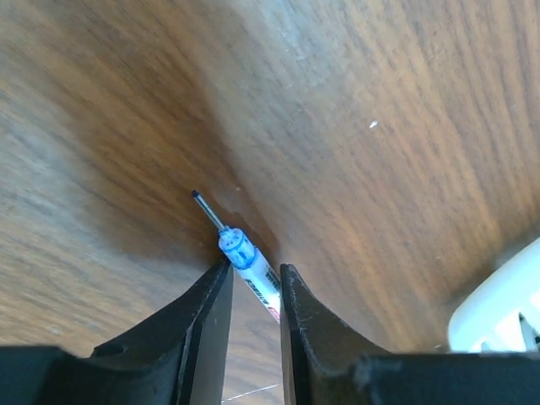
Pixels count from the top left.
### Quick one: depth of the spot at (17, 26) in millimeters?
86 millimetres.

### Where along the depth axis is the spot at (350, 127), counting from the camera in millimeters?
The spot at (350, 127) sits about 126 millimetres away.

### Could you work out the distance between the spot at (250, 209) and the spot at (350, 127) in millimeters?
Best guess: 42 millimetres.

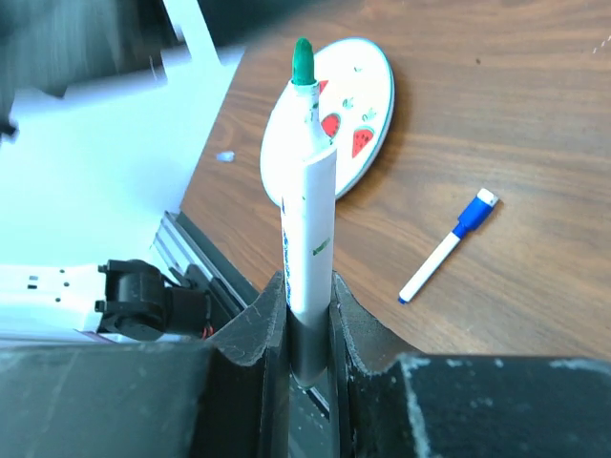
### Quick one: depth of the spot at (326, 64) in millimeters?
457 millimetres.

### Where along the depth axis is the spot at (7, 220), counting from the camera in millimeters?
The spot at (7, 220) sits about 603 millimetres away.

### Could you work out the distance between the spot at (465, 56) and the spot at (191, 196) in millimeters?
Best guess: 517 millimetres.

